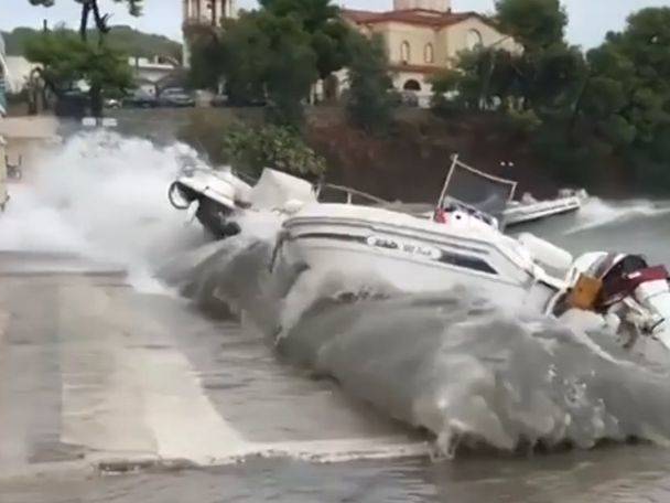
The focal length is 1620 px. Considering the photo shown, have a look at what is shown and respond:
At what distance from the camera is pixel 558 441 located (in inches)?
410

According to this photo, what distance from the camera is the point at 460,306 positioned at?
45.6ft

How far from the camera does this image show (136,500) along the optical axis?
876 centimetres

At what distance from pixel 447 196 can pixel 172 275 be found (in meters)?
5.92

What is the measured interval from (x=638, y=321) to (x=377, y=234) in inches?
118

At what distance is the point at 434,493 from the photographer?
29.8 ft

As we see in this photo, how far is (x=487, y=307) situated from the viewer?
44.5 ft

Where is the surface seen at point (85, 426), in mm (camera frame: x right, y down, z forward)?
(-1603, 1122, 10439)

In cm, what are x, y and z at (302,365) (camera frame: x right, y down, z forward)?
(-27, 94, 1343)

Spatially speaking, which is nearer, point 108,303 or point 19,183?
point 108,303

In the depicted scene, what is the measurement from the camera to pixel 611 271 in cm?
1364

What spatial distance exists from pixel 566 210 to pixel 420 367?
1706 inches

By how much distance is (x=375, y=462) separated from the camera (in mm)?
9764

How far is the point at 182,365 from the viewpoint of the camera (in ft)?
43.4

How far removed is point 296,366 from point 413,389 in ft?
8.62

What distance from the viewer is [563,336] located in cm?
1215

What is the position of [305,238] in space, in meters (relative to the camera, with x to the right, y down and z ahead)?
(-0.28, -0.12, 15.82)

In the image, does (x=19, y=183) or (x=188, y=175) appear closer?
(x=188, y=175)

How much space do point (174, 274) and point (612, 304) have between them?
9.55 meters

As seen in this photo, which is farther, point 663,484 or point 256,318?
point 256,318

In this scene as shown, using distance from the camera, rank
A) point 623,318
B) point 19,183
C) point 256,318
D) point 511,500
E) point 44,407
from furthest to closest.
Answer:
point 19,183, point 256,318, point 623,318, point 44,407, point 511,500

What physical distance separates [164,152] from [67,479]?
3463 centimetres

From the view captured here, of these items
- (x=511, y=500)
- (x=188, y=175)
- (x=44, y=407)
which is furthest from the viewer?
(x=188, y=175)
